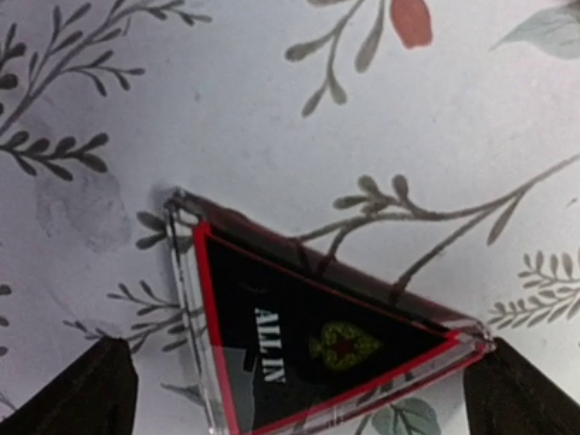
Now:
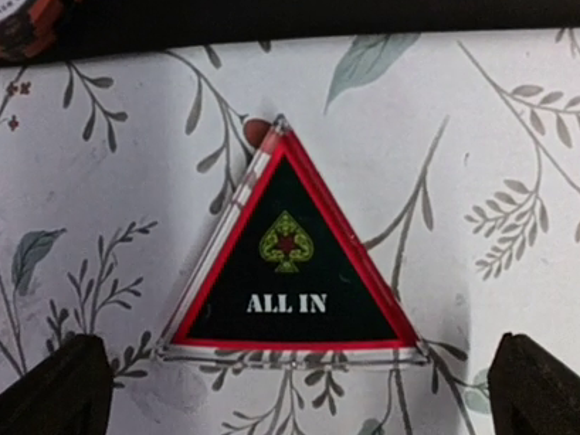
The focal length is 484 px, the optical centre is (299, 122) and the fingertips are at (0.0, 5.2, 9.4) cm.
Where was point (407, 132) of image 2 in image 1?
[547, 134]
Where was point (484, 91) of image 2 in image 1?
out of view
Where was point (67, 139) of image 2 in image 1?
out of view
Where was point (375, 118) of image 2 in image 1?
[532, 95]
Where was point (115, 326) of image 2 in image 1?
[70, 104]
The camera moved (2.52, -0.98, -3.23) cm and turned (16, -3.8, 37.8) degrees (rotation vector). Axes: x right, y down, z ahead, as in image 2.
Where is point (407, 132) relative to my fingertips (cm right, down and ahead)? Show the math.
Same point in image 1: (547, 134)
Lens distortion: too large to triangulate
Depth ≈ 11.3 cm
Right of the camera = (x - centre x) · depth / focal length = (407 - 299) · 11.3 / 484 = 2.5 cm
Down from the camera = (y - centre y) · depth / focal length = (132 - 122) · 11.3 / 484 = 0.2 cm
Offset = (right, down, depth) - fingertips = (2.5, 0.2, 11.3) - (0.0, 5.2, 9.4) = (2.5, -5.0, 1.9) cm
Would closing now pinch that exact spot? no
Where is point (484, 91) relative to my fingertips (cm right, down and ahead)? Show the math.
Same point in image 1: out of view, so can't triangulate
Depth ≈ 11.2 cm
Right of the camera ≈ 4.5 cm
Down from the camera ≈ -0.7 cm
Offset = (right, down, depth) - fingertips = (4.5, -0.7, 11.2) - (0.0, 5.2, 9.4) = (4.5, -5.9, 1.8) cm
Would closing now pinch that exact spot? no
